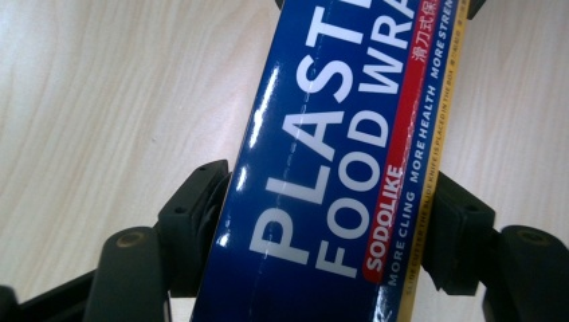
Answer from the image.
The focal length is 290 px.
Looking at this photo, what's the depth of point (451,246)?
Point (451,246) sits 70 millimetres from the camera.
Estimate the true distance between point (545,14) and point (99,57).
The 3D distance between point (545,14) and point (99,57) comes to 319 millimetres.
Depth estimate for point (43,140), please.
The depth of point (43,140) is 177 millimetres.
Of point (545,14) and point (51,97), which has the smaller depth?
Of point (51,97) and point (545,14), the one nearer the lens is point (51,97).
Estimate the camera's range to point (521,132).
The range from the camera to point (521,132) is 205 millimetres.
